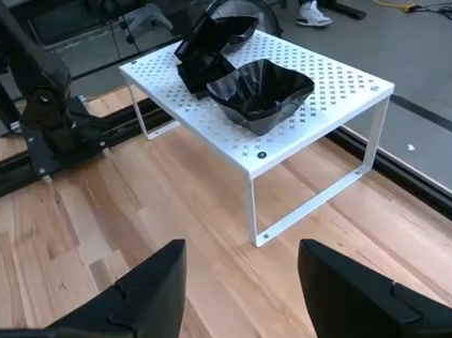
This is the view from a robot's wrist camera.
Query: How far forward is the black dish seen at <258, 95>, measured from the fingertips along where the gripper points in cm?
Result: Approximately 32.5cm
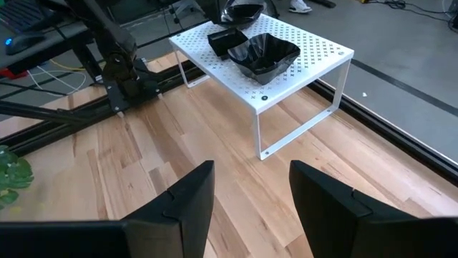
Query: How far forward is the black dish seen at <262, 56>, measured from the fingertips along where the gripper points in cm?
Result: Approximately 32.4cm
